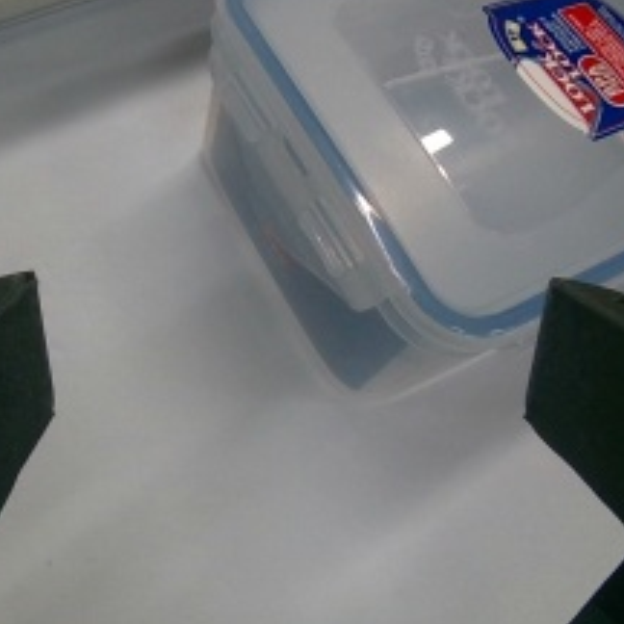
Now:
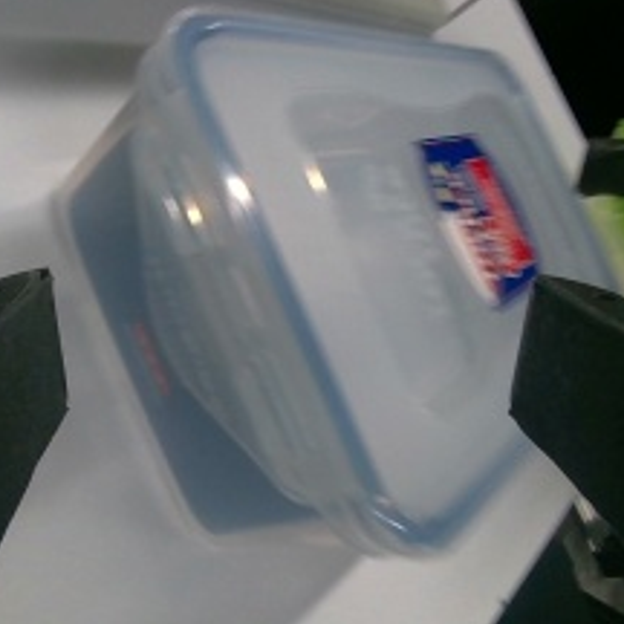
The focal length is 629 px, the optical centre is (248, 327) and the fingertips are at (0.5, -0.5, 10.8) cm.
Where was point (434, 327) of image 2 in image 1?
[512, 164]
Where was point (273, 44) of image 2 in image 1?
out of view
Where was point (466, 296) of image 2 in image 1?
[558, 130]
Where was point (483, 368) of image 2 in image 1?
[577, 189]
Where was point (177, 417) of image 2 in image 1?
[298, 285]
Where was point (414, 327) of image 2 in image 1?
[485, 167]
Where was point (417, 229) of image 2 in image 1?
[484, 83]
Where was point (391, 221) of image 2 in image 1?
[456, 84]
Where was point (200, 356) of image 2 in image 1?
[290, 228]
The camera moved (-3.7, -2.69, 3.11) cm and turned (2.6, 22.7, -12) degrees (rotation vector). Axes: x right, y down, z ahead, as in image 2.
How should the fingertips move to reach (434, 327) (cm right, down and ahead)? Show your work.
In image 1: (512, 164)
Lens distortion: small
With the camera's turn undone = (512, 164) rotated by (-2.6, -22.7, 12) degrees = (271, 235)
Disparity in x = 271 − 434 = -163 px
Pixels from centre = 271 − 248 = 23 px
Depth = (focal length × move right − pixels from centre × move ahead) / disparity = (629 × (-3.7) − 23 × 3.11) / (-163) = (-2327.3 − 71.53) / (-163) = -2398.83 / (-163) = 14.7 cm
Right of the camera = (x − centre x) × depth / focal length = (434 − 248) × 14.7 / 629 = 4.3 cm
Down from the camera = (y − centre y) × depth / focal length = (327 − 327) × 14.7 / 629 = 0.0 cm
Offset = (right, down, depth) − fingertips = (4.3, 0.0, 14.7) − (0.5, -0.5, 10.8) = (3.8, 0.5, 3.9) cm
Between the fingers? no
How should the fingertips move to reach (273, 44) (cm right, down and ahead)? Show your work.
In image 1: out of view, so can't triangulate
Estimated depth ≈ 14.5 cm
Right of the camera = (x − centre x) × depth / focal length = (273 − 248) × 14.5 / 629 = 0.6 cm
Down from the camera = (y − centre y) × depth / focal length = (44 − 327) × 14.5 / 629 = -6.5 cm
Offset = (right, down, depth) − fingertips = (0.6, -6.5, 14.5) − (0.5, -0.5, 10.8) = (0.1, -6.0, 3.7) cm
Between the fingers? no
